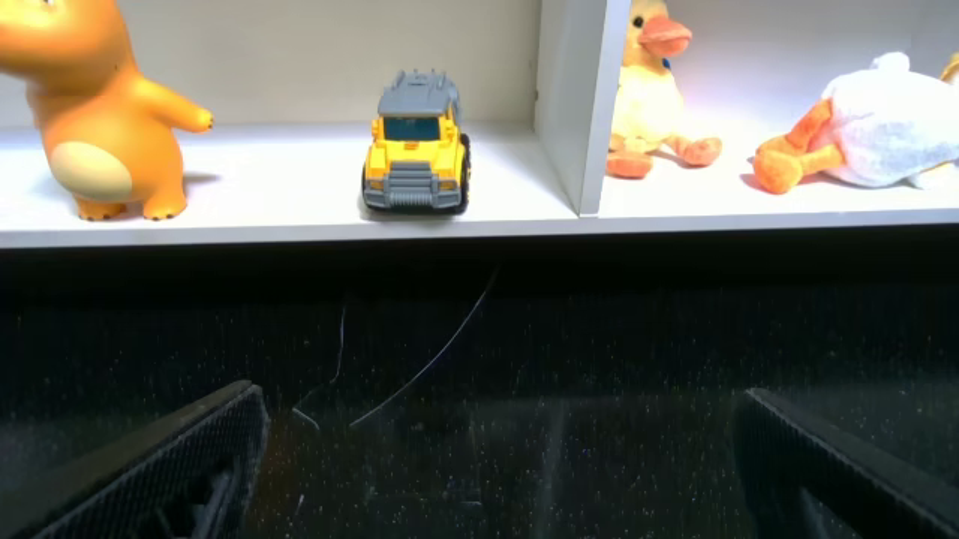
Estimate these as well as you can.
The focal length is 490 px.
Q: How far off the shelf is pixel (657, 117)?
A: Its height is 1.4 in.
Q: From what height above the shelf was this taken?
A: The camera is at 5.5 in.
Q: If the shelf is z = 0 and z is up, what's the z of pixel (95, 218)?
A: It's 0.0 in up.
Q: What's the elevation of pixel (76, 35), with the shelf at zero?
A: It's 4.1 in up.
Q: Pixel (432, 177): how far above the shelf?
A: It's 1.2 in up.
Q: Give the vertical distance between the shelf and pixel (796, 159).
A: It's 0.8 in up.
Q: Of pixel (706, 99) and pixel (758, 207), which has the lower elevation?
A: It's pixel (758, 207).
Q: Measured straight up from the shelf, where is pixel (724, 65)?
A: It's 2.1 in up.
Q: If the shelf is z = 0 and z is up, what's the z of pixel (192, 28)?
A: It's 3.2 in up.
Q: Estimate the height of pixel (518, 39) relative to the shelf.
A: It's 2.7 in up.
